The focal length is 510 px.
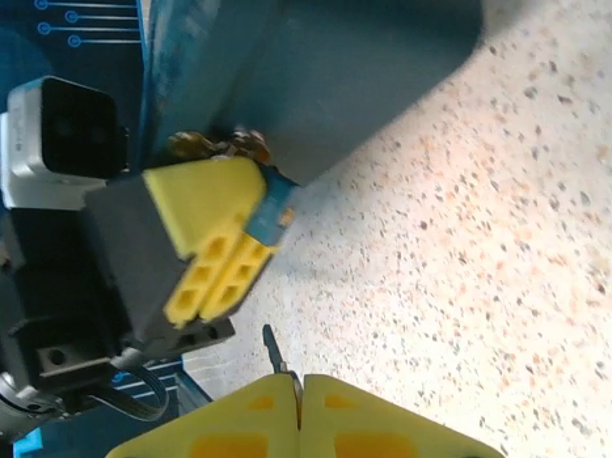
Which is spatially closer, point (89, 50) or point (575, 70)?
point (575, 70)

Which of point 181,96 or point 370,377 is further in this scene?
point 370,377

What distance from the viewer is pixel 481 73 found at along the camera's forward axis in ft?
0.568

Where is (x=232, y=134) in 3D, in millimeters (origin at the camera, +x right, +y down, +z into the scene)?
(-26, -34, 180)

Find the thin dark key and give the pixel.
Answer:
(270,348)

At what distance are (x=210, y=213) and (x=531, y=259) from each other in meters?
0.105

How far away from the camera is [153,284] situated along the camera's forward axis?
0.570 feet

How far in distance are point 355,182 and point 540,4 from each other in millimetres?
121

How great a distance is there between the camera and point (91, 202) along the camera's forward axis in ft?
0.622

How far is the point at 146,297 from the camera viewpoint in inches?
6.90

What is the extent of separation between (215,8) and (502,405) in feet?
0.527

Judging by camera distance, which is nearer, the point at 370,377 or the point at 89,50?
the point at 370,377

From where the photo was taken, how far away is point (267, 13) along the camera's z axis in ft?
0.389

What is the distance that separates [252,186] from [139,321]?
0.061m

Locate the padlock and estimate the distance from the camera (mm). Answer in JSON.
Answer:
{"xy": [279, 212], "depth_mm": 181}

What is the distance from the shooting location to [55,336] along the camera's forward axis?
184 mm

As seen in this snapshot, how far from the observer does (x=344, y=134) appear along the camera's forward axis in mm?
184

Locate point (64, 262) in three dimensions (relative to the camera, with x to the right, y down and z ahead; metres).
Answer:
(-0.093, 0.013, 0.195)

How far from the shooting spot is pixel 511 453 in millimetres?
183
